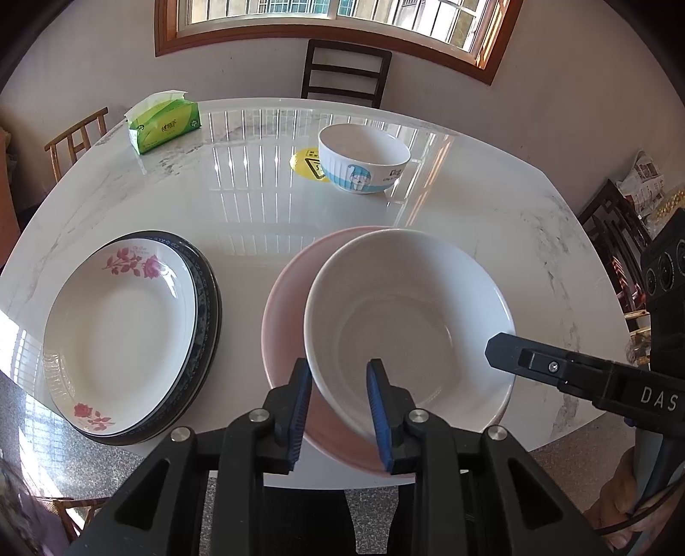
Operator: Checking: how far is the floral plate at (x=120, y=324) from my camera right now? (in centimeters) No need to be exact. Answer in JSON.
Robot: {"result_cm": 17}
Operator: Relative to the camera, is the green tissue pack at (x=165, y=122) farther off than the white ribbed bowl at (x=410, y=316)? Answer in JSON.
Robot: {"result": true}
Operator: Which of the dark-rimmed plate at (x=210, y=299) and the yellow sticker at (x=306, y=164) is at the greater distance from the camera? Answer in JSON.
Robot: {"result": "yellow sticker"}
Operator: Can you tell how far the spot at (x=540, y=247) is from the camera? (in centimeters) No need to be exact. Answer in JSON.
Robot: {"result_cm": 35}
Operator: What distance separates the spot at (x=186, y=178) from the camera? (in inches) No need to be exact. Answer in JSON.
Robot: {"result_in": 12}
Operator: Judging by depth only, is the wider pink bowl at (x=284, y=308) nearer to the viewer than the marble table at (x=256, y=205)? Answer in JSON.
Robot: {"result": true}
